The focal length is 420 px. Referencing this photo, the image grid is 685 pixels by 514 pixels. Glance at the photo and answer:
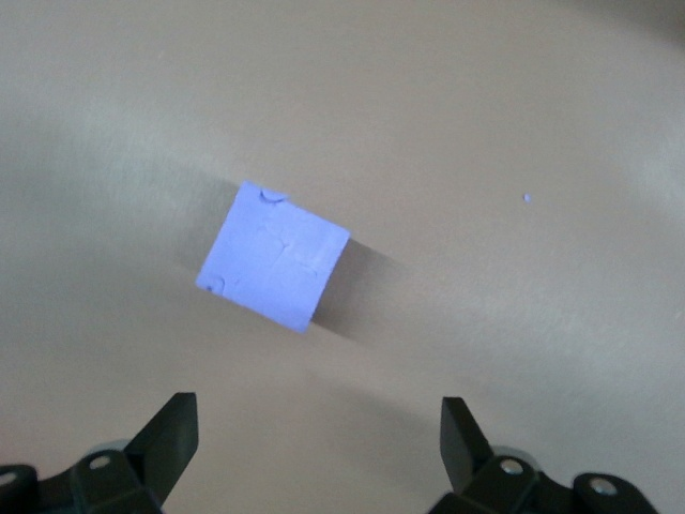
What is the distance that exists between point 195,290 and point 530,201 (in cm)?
22.7

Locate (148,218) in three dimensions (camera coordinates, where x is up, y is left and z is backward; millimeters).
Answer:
(28, 129, -270)

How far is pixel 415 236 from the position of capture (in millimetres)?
272

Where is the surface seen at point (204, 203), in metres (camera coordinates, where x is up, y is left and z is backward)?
(0.038, 0.092, -0.270)

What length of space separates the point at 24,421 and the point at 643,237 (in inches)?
16.75

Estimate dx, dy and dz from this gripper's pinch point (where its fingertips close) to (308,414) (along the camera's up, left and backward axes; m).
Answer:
(-0.038, 0.014, -0.107)

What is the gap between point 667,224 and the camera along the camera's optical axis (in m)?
0.273

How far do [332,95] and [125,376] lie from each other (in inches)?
8.98

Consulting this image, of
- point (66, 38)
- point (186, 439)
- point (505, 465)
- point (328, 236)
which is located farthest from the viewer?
point (66, 38)

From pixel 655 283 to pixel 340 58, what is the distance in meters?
0.256

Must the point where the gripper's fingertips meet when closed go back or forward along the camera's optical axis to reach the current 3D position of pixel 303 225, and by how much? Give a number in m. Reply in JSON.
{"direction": "forward", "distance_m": 0.048}

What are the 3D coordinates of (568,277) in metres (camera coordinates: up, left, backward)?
(-0.011, -0.147, -0.273)

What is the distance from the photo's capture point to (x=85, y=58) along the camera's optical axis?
26.9 centimetres

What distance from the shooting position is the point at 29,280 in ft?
0.883

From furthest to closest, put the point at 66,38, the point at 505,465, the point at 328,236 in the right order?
1. the point at 66,38
2. the point at 328,236
3. the point at 505,465

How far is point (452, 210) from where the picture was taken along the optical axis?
0.272 m

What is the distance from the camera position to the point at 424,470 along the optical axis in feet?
0.895

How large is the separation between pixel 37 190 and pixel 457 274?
0.280 m

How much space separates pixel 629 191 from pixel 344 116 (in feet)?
0.641

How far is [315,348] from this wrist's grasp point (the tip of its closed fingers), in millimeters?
108

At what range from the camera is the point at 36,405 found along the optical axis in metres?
0.269

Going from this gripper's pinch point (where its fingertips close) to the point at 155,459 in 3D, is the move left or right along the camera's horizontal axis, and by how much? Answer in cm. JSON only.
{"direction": "left", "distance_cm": 4.4}

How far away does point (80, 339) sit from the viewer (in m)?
0.269

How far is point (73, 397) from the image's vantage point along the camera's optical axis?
26.9 centimetres

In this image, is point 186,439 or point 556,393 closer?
point 186,439

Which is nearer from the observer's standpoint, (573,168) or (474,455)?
(474,455)

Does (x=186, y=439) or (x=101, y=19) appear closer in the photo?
(x=186, y=439)
